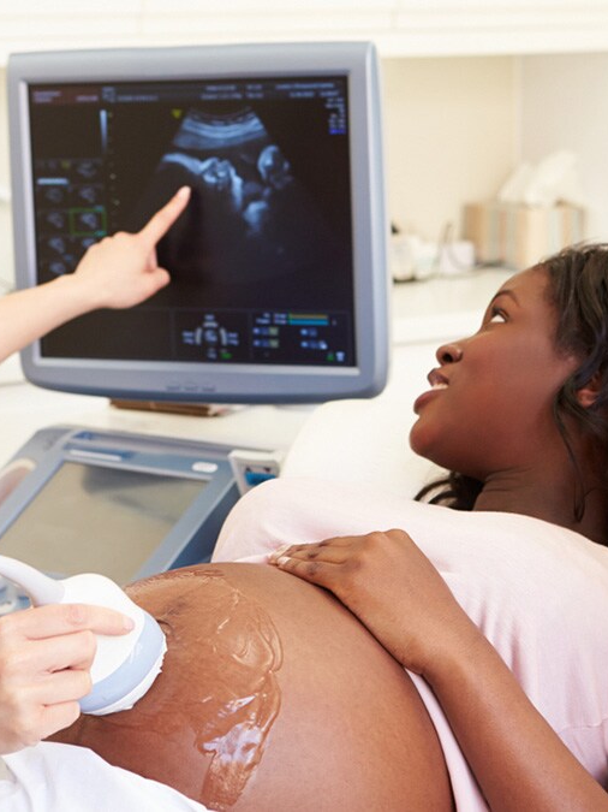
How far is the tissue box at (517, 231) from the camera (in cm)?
380.7
